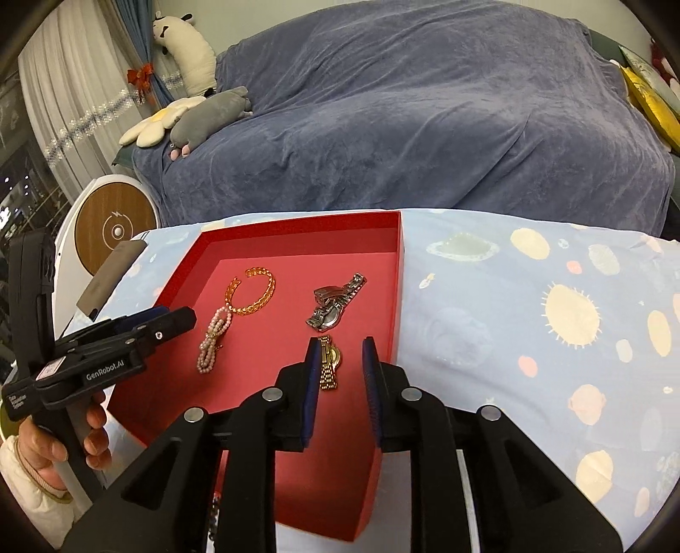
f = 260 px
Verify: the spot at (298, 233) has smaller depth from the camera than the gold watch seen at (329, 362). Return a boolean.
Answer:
False
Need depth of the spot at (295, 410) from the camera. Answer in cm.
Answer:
Approximately 7.4 centimetres.
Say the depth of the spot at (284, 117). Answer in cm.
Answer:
Looks like 82.6 centimetres.
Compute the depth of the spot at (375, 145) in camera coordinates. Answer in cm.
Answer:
Looks like 63.1 centimetres.
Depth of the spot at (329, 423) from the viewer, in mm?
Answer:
Its depth is about 163 millimetres.
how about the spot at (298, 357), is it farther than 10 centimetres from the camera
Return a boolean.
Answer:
True
